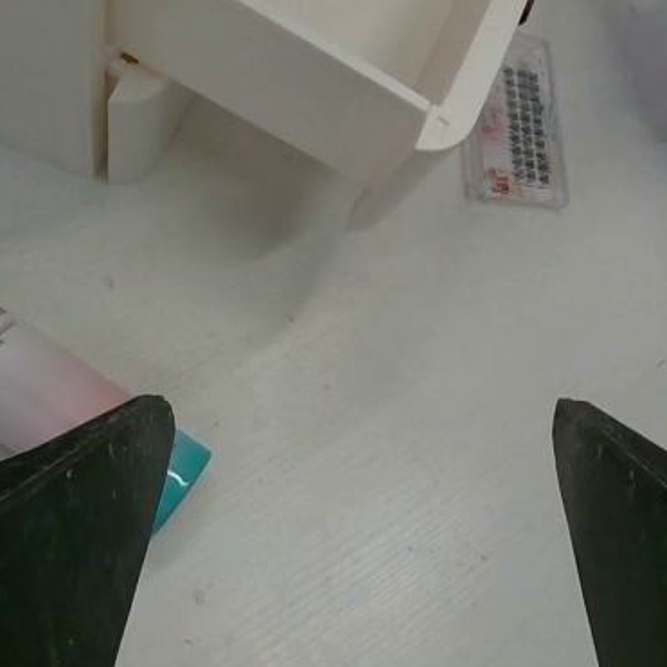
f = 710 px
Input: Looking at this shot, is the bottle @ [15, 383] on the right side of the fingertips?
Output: No
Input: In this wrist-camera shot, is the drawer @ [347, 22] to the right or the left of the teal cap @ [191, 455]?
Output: Right
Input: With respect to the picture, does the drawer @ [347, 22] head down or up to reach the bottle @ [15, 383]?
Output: Down
